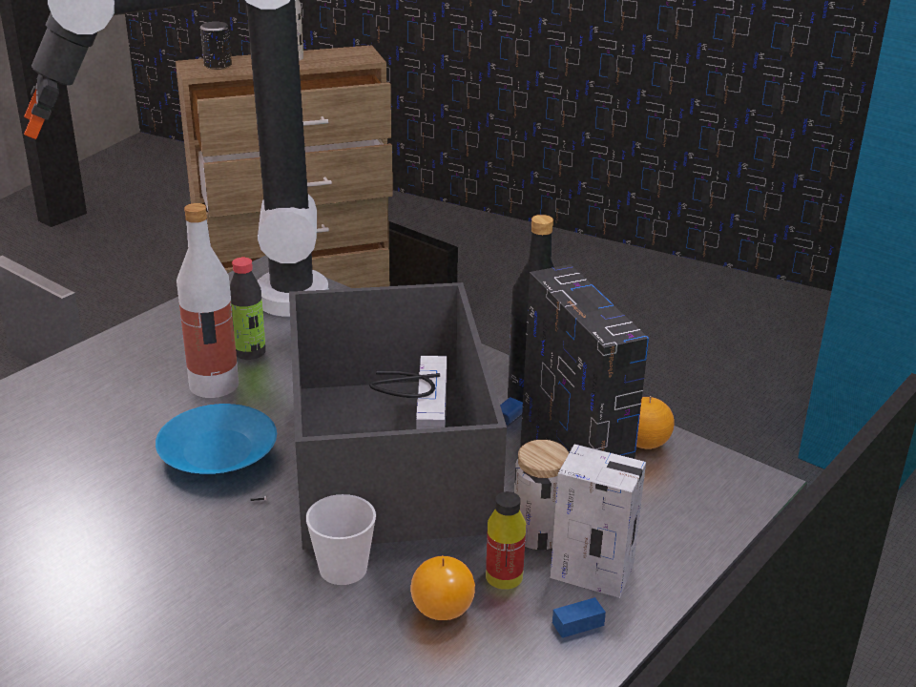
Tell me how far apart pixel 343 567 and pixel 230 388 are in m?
0.48

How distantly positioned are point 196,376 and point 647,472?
2.262 ft

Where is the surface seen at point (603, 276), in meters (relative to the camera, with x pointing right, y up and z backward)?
(0.493, 0.228, -4.053)

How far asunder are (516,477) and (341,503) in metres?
0.22

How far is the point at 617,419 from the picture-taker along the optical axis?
148.3 centimetres

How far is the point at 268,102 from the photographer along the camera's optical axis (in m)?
1.87

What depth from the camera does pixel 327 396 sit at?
1831 millimetres

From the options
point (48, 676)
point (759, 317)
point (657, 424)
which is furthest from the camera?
point (759, 317)

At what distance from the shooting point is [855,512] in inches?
56.87

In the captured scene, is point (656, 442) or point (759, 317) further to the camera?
point (759, 317)

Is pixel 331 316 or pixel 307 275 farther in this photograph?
pixel 307 275

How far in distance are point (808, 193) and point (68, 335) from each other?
7.642 ft

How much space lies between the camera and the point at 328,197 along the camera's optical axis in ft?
10.69

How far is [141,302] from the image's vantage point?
151.32 inches

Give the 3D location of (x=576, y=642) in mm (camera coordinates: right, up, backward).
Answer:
(139, -351, -1403)

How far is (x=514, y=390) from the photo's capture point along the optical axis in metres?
1.81

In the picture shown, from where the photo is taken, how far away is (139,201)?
4.50 m
